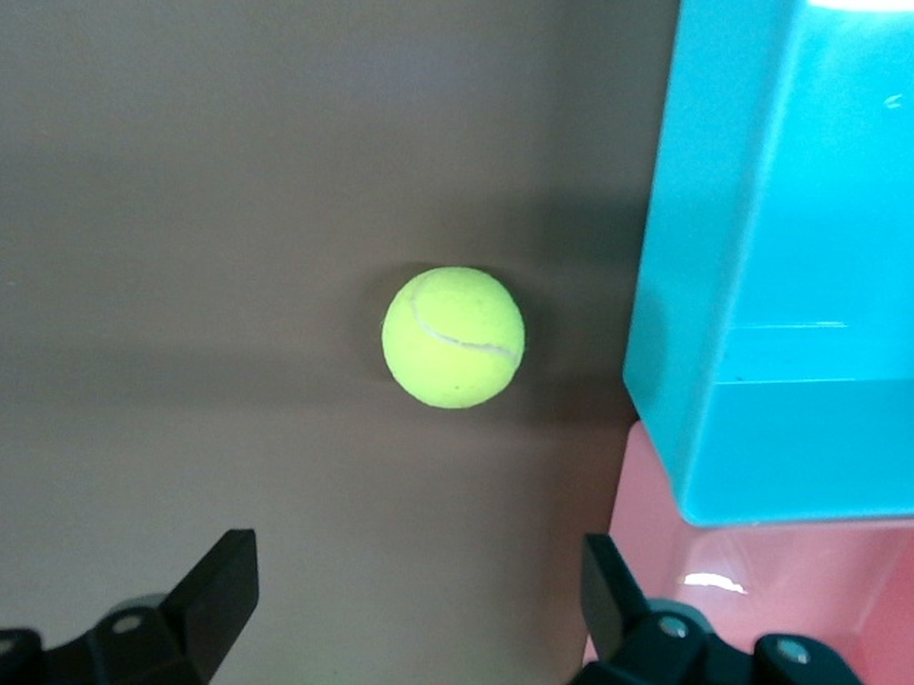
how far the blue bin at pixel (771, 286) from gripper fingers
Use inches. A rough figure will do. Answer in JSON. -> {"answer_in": 10}
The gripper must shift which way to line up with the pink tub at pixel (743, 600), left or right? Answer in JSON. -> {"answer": "right"}
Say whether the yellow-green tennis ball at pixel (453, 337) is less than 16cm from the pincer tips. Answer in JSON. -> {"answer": true}
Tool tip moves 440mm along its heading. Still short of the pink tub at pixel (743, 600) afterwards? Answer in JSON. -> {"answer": false}
